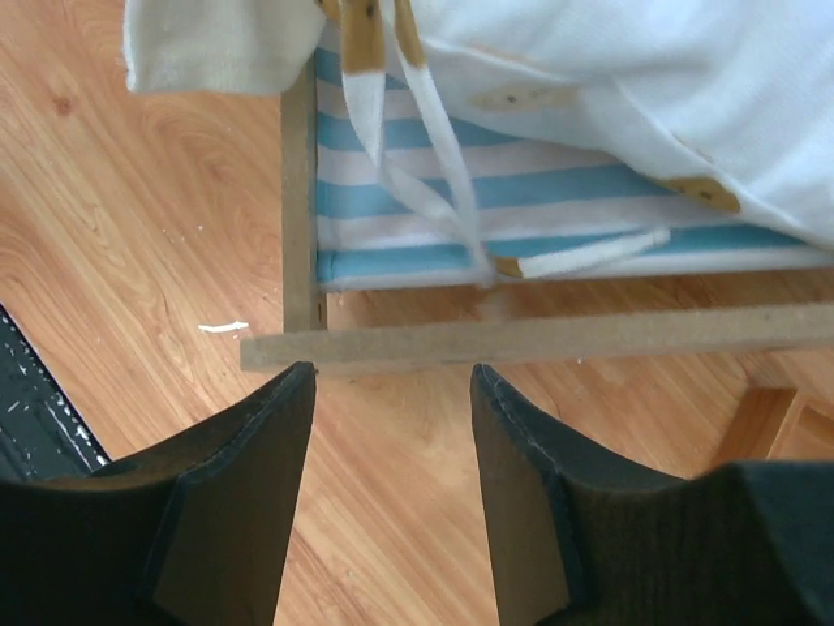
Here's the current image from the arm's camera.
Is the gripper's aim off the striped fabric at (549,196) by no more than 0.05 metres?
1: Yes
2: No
2
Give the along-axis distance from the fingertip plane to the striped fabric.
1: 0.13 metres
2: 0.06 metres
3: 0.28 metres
1
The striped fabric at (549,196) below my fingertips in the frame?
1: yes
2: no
2
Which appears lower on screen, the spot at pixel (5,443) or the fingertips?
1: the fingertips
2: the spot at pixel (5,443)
2
